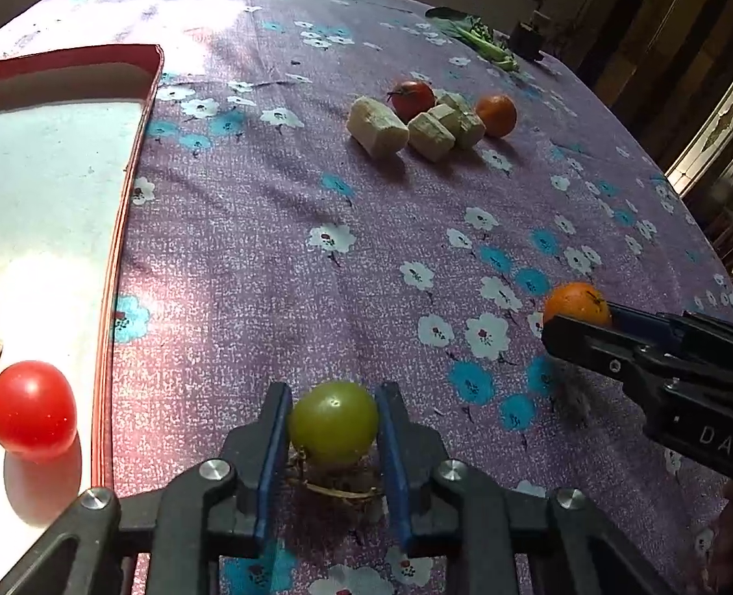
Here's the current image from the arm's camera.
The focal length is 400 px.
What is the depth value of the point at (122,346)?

Somewhere near 125 mm.

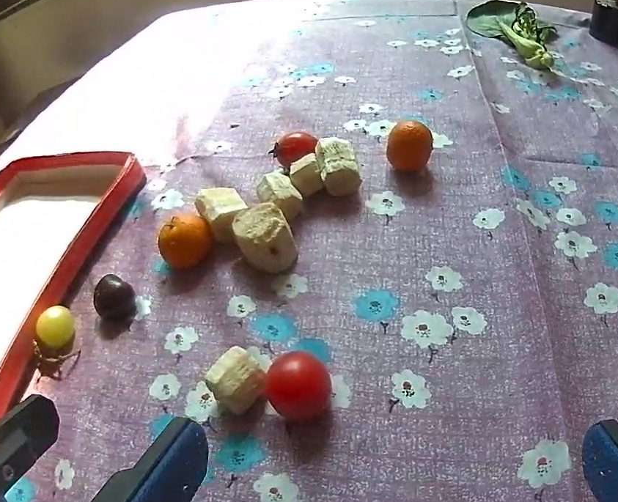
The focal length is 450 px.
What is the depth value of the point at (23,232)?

Somewhere near 360 mm.

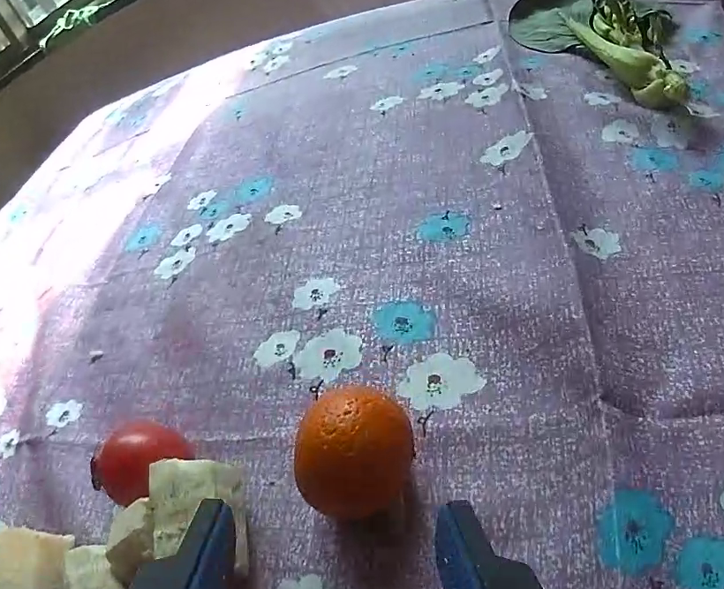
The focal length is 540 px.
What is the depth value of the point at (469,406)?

Somewhere near 163 mm.

